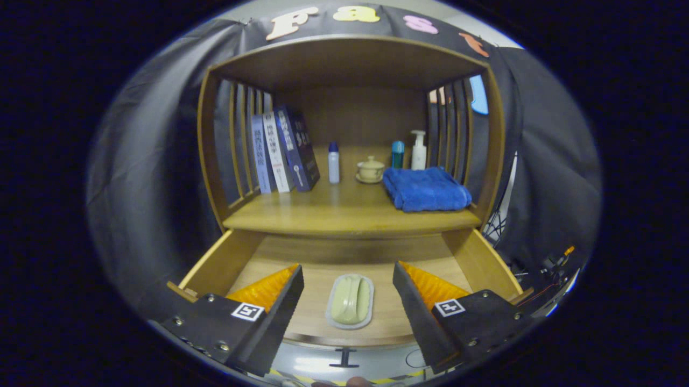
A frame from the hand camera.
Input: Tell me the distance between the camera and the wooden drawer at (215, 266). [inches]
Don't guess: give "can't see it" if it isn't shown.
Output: 9.4
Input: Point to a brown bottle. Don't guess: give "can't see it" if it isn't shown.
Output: can't see it
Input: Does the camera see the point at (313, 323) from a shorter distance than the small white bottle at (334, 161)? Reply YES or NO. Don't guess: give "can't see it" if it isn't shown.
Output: YES
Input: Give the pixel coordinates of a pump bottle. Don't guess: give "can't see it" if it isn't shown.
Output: (418, 150)
